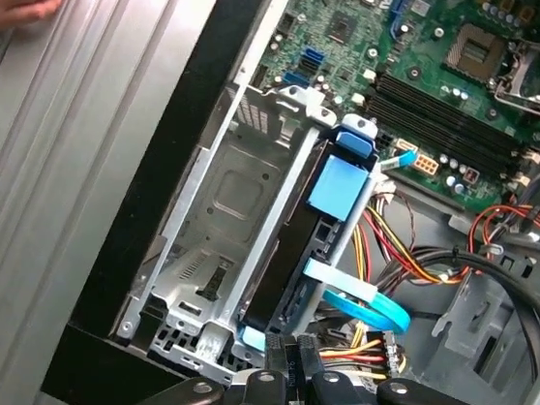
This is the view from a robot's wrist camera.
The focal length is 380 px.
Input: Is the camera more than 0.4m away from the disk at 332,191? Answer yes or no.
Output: No
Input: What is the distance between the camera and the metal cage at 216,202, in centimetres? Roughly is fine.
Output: 34cm
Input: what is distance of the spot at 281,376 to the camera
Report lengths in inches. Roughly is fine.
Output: 4in
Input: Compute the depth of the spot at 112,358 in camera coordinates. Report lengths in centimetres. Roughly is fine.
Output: 17cm
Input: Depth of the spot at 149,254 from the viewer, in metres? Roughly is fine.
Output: 0.17m
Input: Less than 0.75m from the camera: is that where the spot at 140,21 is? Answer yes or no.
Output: Yes
